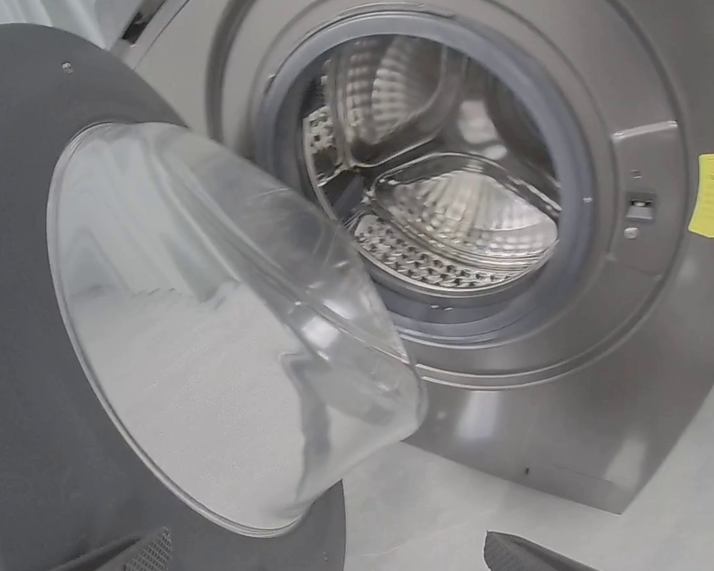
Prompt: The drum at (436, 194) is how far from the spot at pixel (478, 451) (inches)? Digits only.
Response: 17.1

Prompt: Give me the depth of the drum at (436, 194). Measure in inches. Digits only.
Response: 23.6

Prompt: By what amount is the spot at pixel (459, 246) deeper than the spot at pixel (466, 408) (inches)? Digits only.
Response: 5.9

